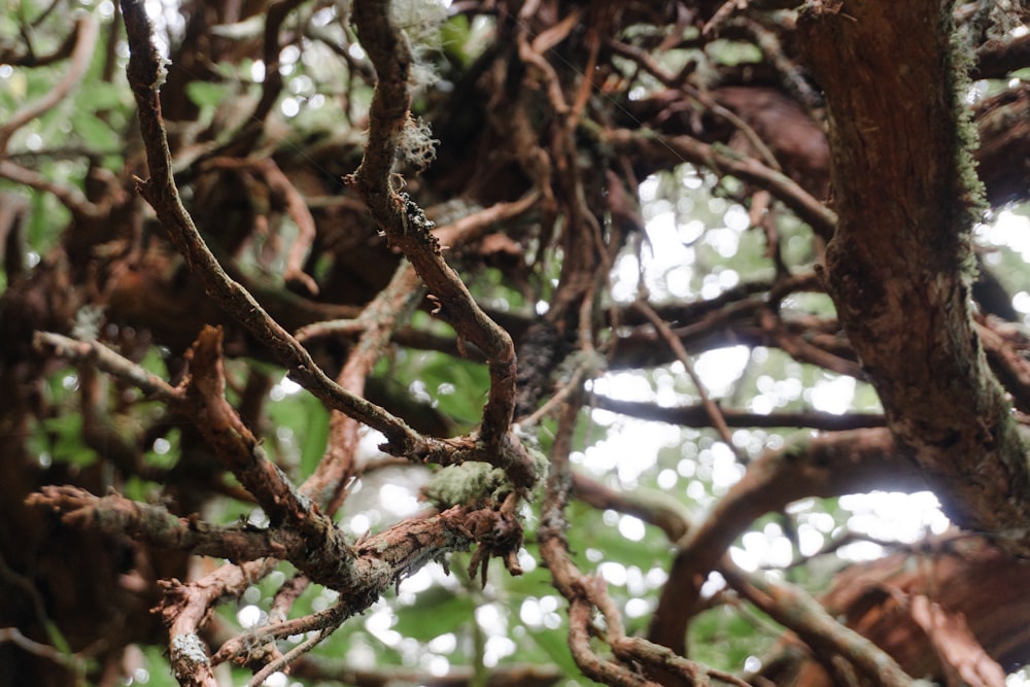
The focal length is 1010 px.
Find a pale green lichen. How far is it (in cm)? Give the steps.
Position in the image: (467, 484)
Edges: (422, 489), (508, 480)
Apparent size = sqrt((508 - 422)^2 + (489 - 480)^2) = 86 px
Physical size: about 6.6 cm
Depth = focal length * physical size / apparent size = 1010 * 6.6 / 86 = 77.5 cm
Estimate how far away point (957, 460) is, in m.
0.964
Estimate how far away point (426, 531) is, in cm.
70.8
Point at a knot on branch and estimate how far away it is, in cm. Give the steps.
Position in the image: (494, 538)
Edges: (484, 586), (509, 495)
Apparent size = sqrt((509 - 484)^2 + (586 - 495)^2) = 94 px
Physical size: about 6.9 cm
Depth = focal length * physical size / apparent size = 1010 * 6.9 / 94 = 74.1 cm
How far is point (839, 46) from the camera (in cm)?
77.4
